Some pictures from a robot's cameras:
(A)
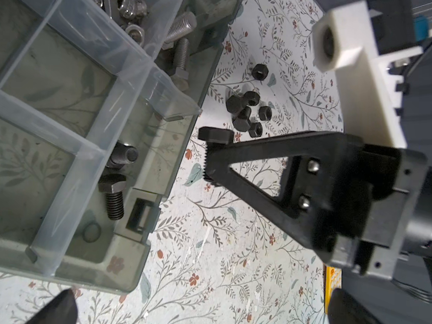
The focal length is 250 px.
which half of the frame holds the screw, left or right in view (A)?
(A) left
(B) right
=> A
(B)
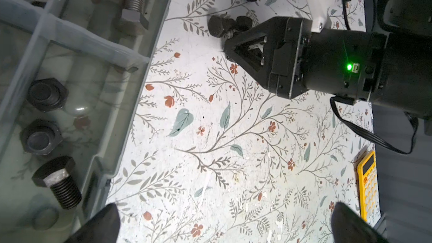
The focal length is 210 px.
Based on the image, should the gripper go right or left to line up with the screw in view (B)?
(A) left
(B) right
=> A
